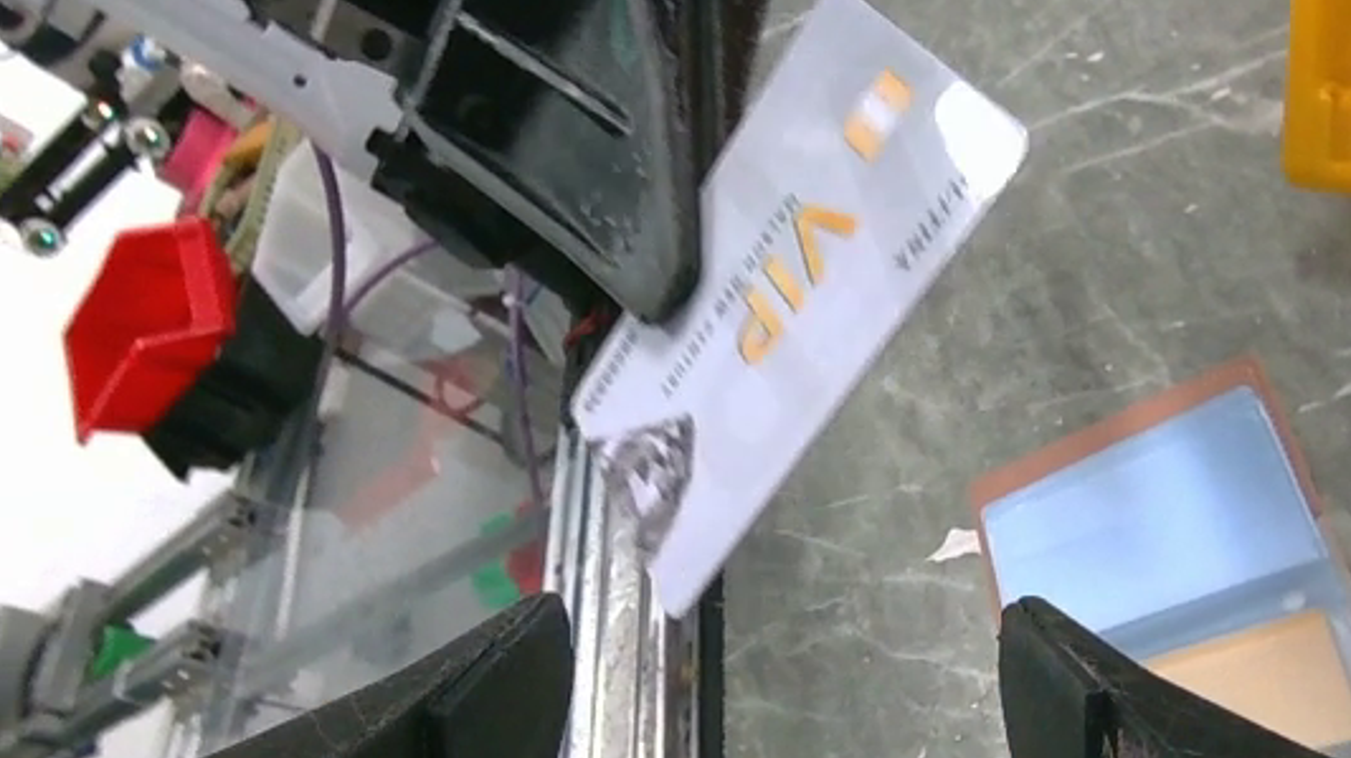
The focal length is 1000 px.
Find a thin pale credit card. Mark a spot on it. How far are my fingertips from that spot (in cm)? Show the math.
Where the fingertips would meet: pixel (801, 602), depth: about 14.9 cm
Thin pale credit card: pixel (868, 160), depth: about 13.5 cm
Ahead = object depth - fingertip depth = 13.5 - 14.9 = -1.4 cm
Right of the fingertips: about 0.9 cm
Down from the fingertips: about -6.2 cm
Distance = sqrt(ahead^2 + right^2 + down^2) = sqrt((-1.4)^2 + 0.9^2 + (-6.2)^2) = 6.4 cm
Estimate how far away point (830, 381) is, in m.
0.134
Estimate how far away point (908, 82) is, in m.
0.133
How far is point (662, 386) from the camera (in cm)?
16.0
